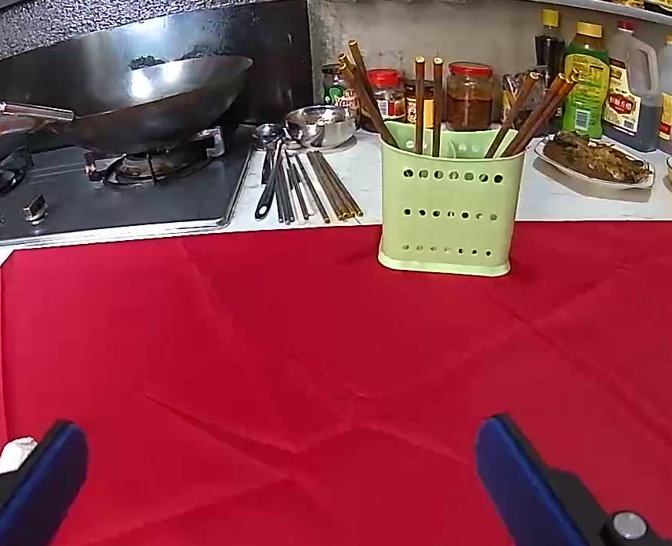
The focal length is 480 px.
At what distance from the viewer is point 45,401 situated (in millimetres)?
354

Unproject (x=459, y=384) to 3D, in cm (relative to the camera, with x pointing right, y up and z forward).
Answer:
(10.0, -8.8, 37.1)

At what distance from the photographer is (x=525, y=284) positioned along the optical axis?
0.478 meters

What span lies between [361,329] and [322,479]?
15.6cm

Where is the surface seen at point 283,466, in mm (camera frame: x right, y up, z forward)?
(-34, -132, 312)

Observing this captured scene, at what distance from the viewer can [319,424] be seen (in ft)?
1.121

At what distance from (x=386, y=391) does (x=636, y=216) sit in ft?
1.635

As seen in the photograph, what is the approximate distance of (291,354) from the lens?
15.90 inches

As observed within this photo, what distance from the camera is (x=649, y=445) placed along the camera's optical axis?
302 mm

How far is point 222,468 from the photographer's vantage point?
0.309m

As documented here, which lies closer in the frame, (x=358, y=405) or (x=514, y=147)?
(x=358, y=405)

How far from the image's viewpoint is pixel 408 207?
467mm

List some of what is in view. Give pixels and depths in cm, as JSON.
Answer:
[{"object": "light green perforated utensil holder", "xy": [448, 211], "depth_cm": 46.1}, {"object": "wok", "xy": [157, 105], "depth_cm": 58.0}, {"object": "gas stove", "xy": [78, 203], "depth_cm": 67.5}, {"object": "red-clothed table", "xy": [298, 391], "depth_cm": 36.9}]

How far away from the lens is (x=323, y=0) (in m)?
0.813

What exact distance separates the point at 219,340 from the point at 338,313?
0.111m

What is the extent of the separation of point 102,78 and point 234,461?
0.866 metres

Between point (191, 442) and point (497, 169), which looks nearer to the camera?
point (191, 442)
